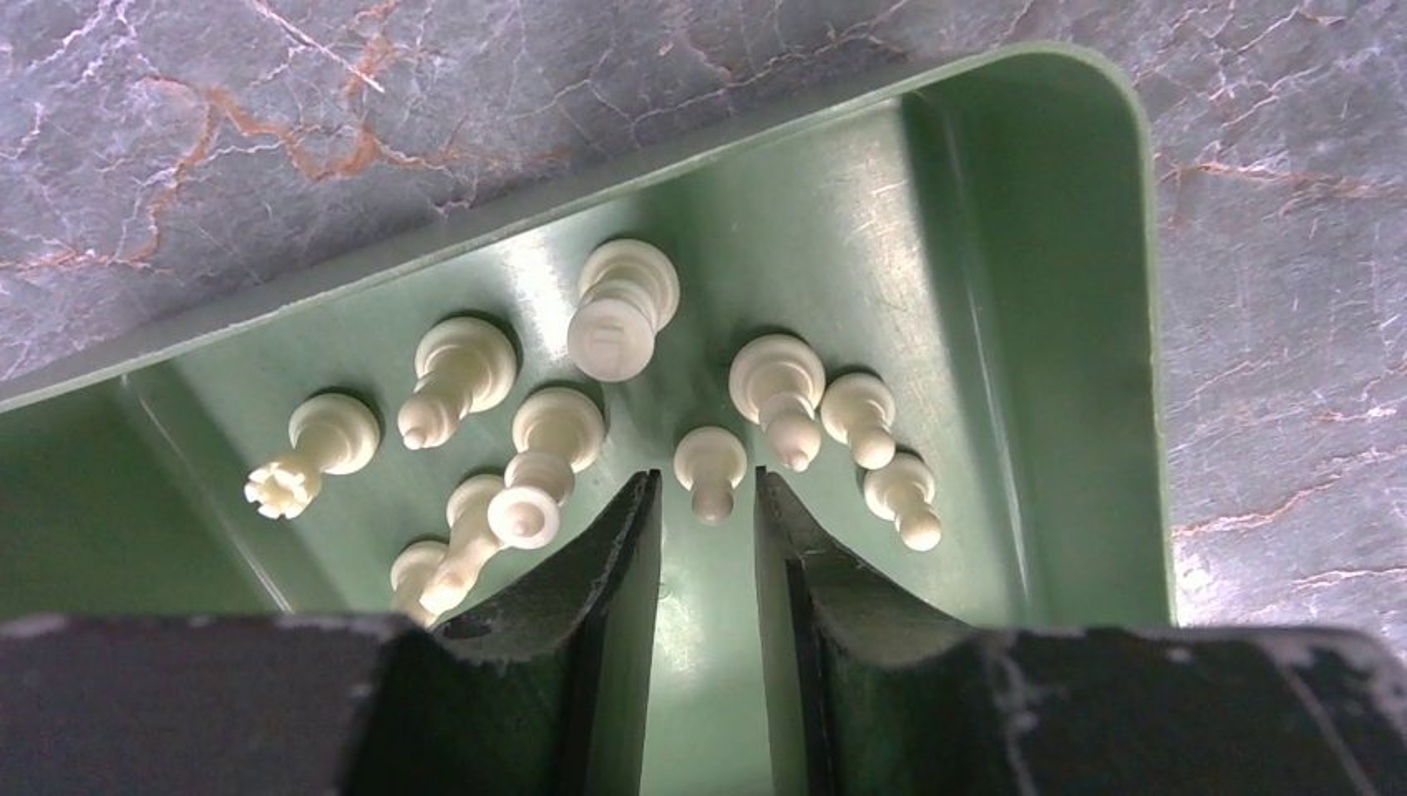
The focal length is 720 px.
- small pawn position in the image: (710,461)
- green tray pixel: (1062,332)
